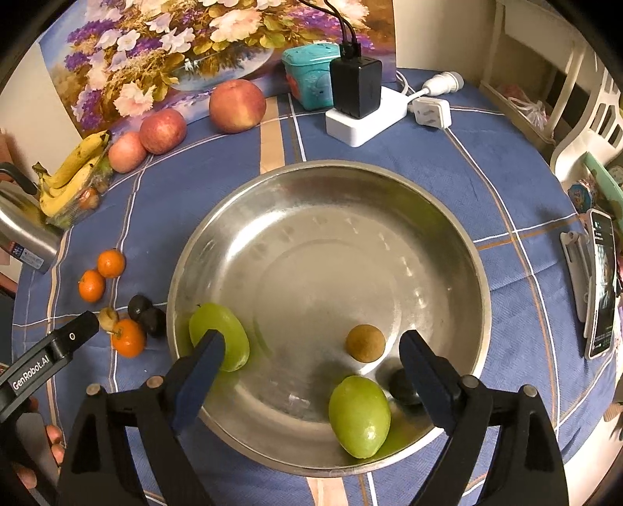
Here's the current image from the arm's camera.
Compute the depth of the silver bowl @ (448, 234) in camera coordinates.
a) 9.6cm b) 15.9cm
b) 15.9cm
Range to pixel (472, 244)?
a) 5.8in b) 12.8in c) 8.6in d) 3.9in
a) 5.8in
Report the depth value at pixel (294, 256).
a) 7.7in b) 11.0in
a) 7.7in
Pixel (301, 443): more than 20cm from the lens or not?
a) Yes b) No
b) No
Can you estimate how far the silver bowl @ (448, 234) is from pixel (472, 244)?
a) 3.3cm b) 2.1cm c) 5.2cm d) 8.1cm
b) 2.1cm
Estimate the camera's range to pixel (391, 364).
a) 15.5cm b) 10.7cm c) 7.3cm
a) 15.5cm
